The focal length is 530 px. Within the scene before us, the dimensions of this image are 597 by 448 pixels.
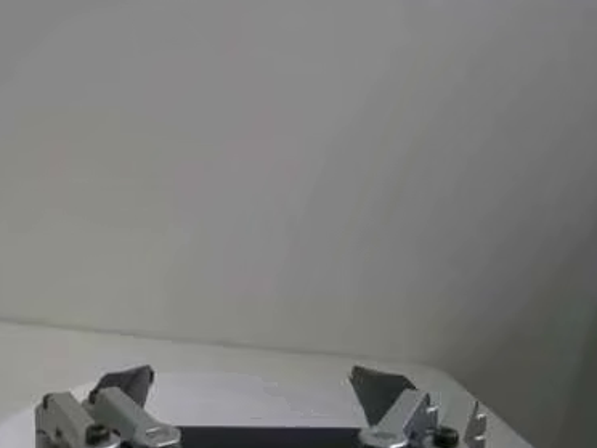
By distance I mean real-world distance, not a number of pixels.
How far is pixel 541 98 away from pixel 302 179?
0.286 meters

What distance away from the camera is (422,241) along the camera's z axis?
64.7cm

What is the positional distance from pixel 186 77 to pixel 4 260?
0.287 metres

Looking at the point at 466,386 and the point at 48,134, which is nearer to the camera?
the point at 48,134

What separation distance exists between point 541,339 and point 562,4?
38.8 centimetres

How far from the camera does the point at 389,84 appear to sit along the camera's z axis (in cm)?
61.4

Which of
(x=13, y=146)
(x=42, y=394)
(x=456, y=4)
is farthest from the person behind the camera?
(x=456, y=4)

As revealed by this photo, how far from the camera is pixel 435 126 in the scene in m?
0.630

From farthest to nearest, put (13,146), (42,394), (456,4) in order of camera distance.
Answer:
(456,4), (13,146), (42,394)

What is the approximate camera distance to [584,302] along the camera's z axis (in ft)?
2.285

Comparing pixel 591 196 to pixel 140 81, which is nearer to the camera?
pixel 140 81

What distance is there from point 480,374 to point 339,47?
1.408ft

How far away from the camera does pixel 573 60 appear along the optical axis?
65.0 cm

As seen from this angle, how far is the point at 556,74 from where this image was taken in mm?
649

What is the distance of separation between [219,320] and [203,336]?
0.027 m

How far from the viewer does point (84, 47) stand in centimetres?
55.0

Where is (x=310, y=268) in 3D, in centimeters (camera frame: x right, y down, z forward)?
(1.2, 5.3, 62.6)

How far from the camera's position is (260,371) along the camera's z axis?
55.6 centimetres

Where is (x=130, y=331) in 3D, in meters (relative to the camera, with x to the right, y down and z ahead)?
(-0.195, 0.125, 0.593)

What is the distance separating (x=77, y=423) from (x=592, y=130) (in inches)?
26.72

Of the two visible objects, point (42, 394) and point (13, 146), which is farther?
point (13, 146)

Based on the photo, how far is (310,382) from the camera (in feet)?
1.804

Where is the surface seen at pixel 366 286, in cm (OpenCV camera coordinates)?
(7.9, 7.5, 64.2)
